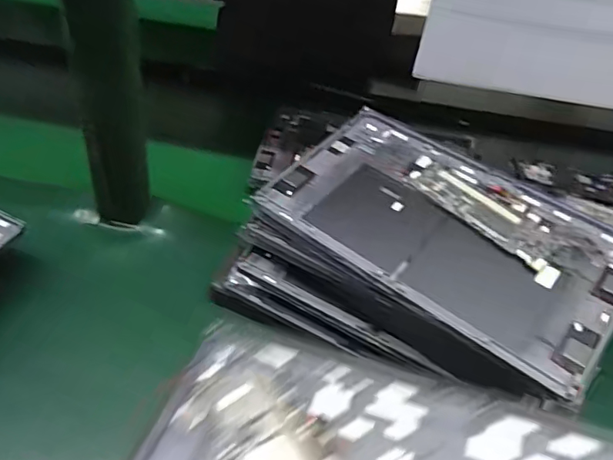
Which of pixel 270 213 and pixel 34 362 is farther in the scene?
pixel 34 362

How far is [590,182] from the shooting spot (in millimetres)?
670

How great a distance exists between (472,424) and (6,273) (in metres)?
0.391

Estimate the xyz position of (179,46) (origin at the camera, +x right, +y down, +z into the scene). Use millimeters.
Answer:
(-235, -336, 940)

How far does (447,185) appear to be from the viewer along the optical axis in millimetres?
459

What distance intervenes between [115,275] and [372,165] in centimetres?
31.2

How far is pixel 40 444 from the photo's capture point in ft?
1.731

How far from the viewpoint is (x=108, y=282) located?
56.5cm

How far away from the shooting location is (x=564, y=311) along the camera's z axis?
15.20 inches

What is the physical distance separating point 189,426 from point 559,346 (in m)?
0.243

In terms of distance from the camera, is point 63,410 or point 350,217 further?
point 63,410

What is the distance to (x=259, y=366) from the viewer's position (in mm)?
295

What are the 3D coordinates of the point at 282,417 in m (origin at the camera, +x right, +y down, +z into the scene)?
(-0.013, 0.098, 0.273)

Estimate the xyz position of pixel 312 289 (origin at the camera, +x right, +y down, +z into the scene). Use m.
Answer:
(0.003, 0.050, 0.441)

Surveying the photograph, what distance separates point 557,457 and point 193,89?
2.922ft

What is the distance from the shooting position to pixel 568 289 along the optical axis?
0.401 metres

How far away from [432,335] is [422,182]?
13.3 cm

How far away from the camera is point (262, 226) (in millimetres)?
437

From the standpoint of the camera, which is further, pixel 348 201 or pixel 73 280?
pixel 73 280

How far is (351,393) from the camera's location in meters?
0.287

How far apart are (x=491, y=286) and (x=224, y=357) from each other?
20.2 centimetres

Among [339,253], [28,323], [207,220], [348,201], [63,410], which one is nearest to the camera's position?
[339,253]

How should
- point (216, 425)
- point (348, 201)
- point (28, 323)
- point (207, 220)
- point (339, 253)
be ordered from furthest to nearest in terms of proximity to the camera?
point (207, 220)
point (28, 323)
point (348, 201)
point (339, 253)
point (216, 425)
